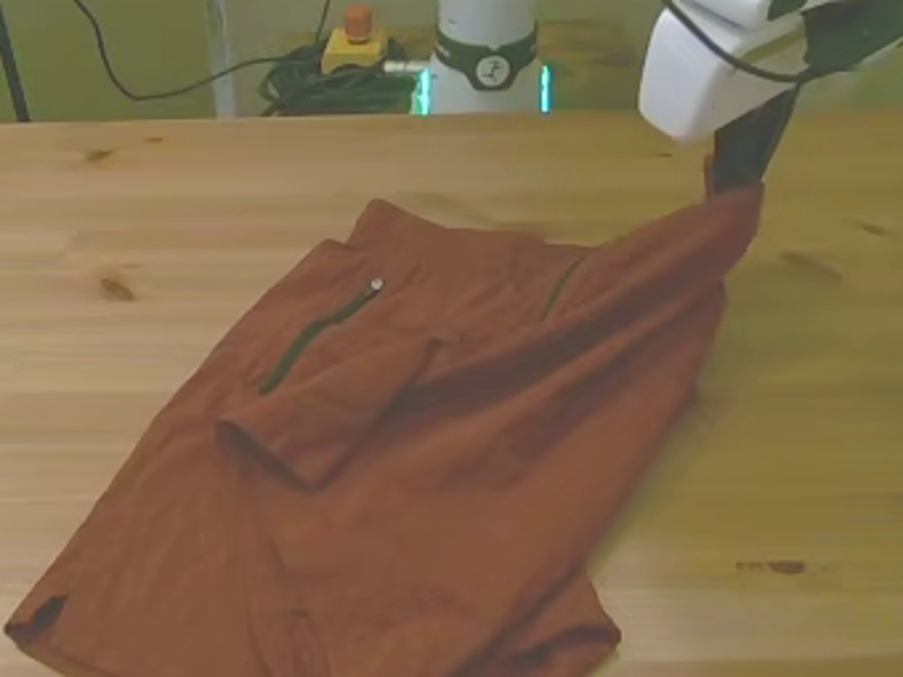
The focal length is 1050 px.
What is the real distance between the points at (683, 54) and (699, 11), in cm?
2.4
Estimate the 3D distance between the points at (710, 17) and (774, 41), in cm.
5.9
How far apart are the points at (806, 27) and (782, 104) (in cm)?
6.1
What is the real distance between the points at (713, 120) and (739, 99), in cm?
2.1
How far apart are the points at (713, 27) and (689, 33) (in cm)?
1.3
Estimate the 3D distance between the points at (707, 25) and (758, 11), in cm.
3.0
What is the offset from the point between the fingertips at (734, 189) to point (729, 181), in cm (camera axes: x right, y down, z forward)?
-0.8, -0.5, -1.3
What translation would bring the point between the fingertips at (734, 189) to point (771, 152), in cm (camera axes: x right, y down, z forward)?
1.4, -2.4, -2.6
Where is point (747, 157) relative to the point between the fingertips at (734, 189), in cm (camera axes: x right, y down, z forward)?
-0.8, -2.0, -4.1
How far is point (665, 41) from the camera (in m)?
0.569
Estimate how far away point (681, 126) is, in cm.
57.7
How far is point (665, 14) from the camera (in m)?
0.568
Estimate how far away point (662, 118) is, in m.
0.586
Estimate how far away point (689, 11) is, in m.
0.560
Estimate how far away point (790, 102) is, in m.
0.649
